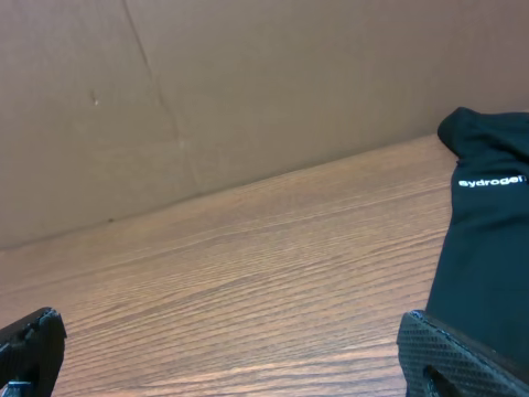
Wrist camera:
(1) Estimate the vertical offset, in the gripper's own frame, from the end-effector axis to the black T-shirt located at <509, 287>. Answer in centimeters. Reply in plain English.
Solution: Move 11.6 centimetres down.
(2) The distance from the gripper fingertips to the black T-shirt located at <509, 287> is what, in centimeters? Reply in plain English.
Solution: Distance is 30.2 centimetres.
